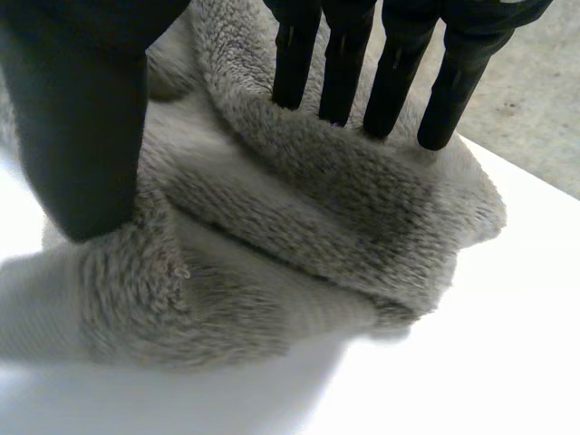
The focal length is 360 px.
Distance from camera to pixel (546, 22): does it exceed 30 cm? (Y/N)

Y

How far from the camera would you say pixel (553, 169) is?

~58.2 cm

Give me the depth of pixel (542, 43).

~53.8 cm

